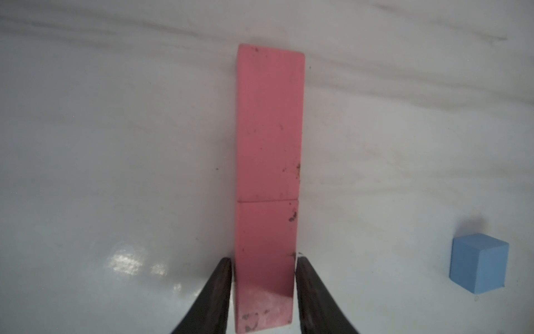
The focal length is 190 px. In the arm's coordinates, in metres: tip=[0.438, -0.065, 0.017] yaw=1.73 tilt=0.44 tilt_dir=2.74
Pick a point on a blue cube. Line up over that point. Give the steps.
Blue cube: pixel (479, 267)
Where the gripper would land: (264, 268)
Error right in the image ≈ 0.141 m
Error up in the image ≈ -0.017 m
Image right, in the arm's axes = (cos(yaw), sin(yaw)) = (cos(1.73), sin(1.73)) = (-0.159, 0.987)
Image up, in the arm's axes = (-sin(yaw), cos(yaw)) = (-0.987, -0.159)
Move = error right × image right + error up × image up = 0.141 × (-0.159, 0.987) + (-0.017) × (-0.987, -0.159) = (-0.006, 0.142) m
Target = tip + move = (0.438, -0.065) + (-0.006, 0.142) = (0.432, 0.077) m
Length of the move = √((-0.006)² + 0.142²) = 0.142 m
Lined up before moving (within 0.02 m)? 0.142 ≥ 0.02, so no
